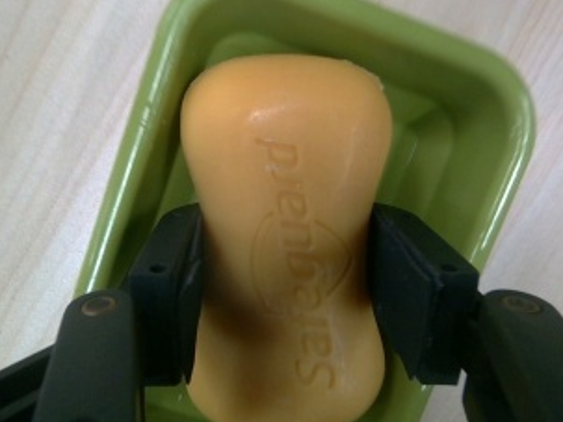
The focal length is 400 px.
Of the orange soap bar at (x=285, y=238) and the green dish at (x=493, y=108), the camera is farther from the green dish.
